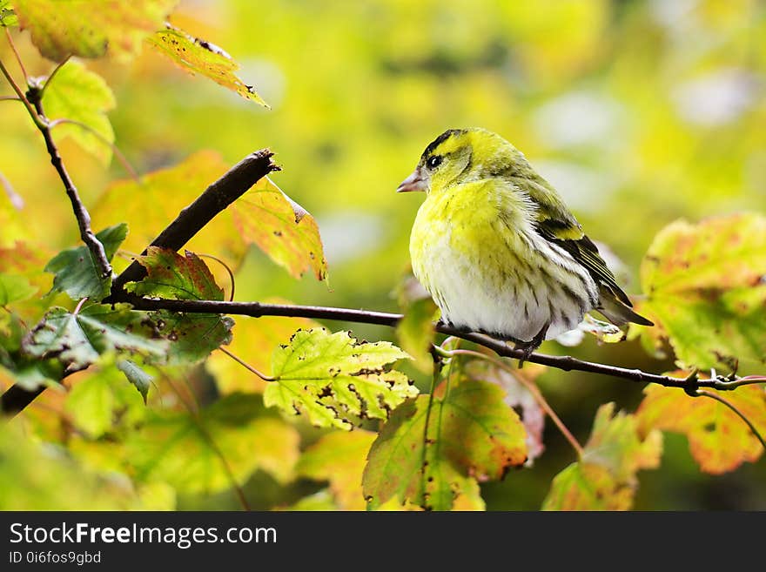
Is the bird at 505,245 nearer the camera than point 328,362, or is it the reverse? Point 328,362 is closest.
Which of point 456,475 and the tree branch at 201,211 is at the front, depth-wise? The tree branch at 201,211 is in front.
Is the thin twig at 70,190 more than 500 mm from where the picture was taken? Answer yes or no. No
Pick the nearer of point 636,321 and point 95,14. Point 95,14, it seems.
Give an estimate of the distance between the tree branch at 201,211 and the bird at 505,245. Approximately 156 mm.
